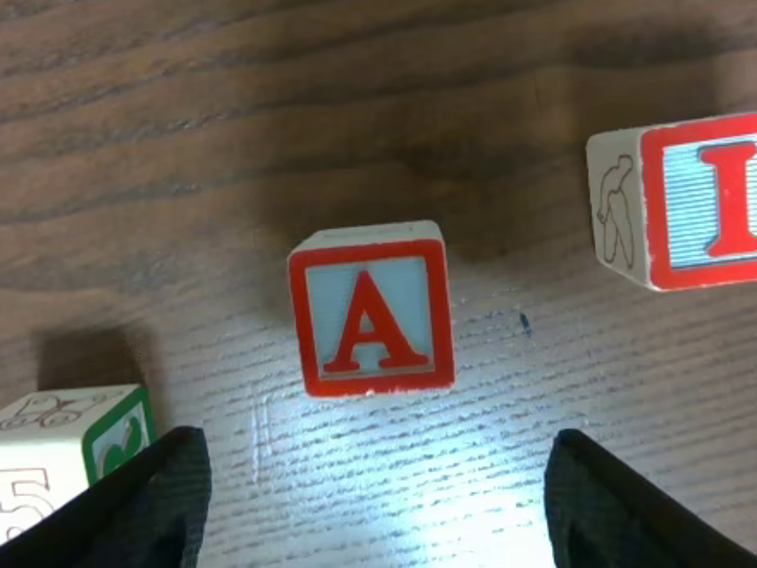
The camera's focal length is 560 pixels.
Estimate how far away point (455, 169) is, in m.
0.130
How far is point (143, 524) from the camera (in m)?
0.072
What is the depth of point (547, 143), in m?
0.127
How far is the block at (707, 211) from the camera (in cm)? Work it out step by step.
True size ~ 3.0 cm
Endpoints: (696, 120), (716, 284)
Apparent size = sqrt((716 - 696)**2 + (284 - 120)**2) = 165 px
Distance = focal length * true size / apparent size = 560 * 3.0 / 165 = 10.2 cm
